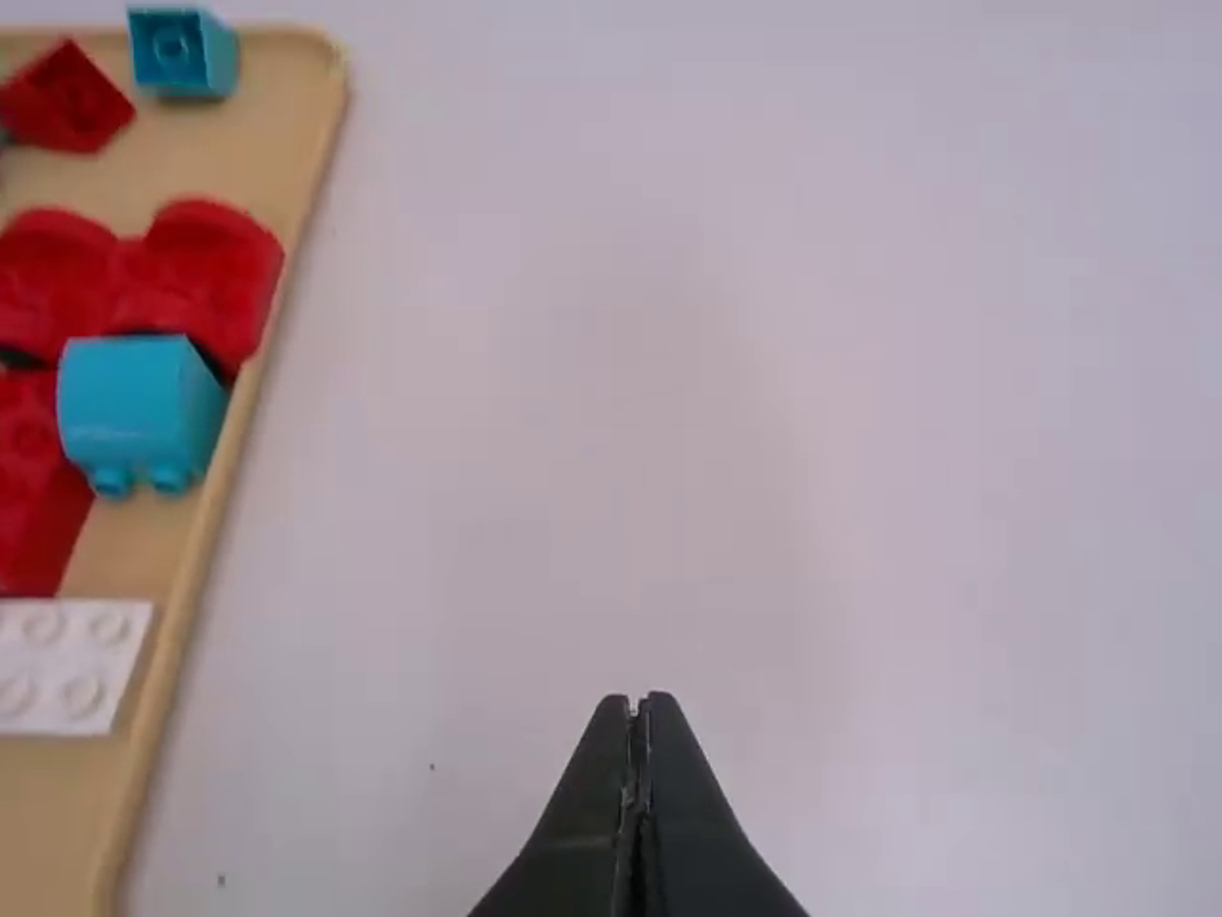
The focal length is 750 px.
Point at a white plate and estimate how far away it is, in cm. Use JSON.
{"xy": [71, 665], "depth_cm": 18.1}
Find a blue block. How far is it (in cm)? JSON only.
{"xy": [140, 409], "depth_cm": 20.0}
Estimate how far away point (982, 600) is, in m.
0.202
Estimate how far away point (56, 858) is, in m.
0.161
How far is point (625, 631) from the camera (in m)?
0.197
